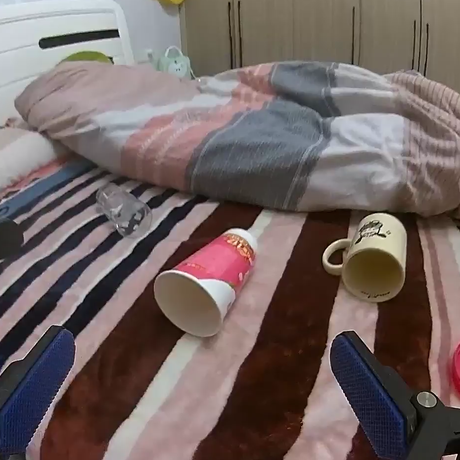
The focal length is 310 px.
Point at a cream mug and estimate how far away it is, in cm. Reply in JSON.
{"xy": [372, 269], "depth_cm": 33.5}
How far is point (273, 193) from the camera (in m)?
0.49
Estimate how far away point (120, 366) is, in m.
0.29
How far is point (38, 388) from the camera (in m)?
0.08
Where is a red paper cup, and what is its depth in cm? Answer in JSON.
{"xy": [196, 294], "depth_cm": 29.2}
